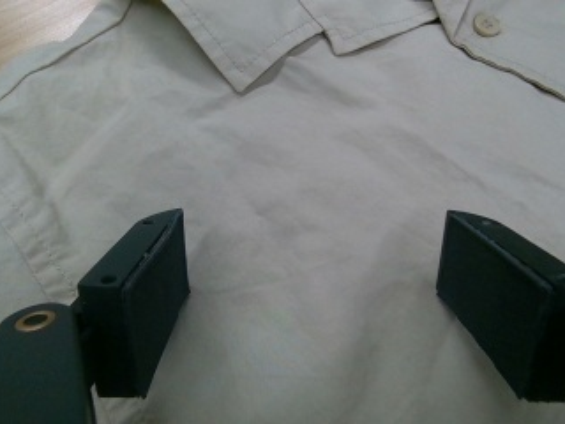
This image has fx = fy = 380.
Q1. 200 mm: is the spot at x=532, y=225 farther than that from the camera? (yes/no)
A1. No.

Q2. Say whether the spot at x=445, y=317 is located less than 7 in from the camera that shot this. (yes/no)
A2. Yes.

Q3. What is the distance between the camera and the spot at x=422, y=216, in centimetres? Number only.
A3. 11.0

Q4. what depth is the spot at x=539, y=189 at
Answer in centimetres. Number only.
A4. 11.2

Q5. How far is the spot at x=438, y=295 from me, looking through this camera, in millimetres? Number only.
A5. 98

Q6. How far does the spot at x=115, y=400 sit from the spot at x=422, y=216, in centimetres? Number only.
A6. 8.9

